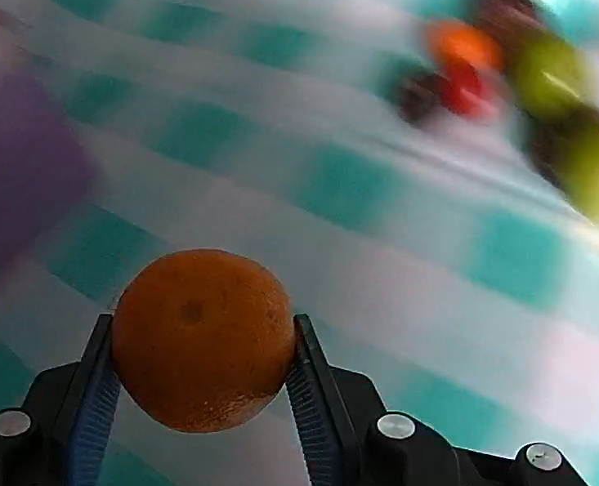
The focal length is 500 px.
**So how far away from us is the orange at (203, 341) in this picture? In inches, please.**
4.0 inches

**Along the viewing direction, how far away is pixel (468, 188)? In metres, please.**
0.302 metres

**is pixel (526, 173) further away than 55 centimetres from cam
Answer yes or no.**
no

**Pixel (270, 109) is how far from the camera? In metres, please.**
0.351 metres

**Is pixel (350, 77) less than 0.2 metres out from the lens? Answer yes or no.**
no

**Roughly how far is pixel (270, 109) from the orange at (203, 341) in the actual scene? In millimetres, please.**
275 millimetres

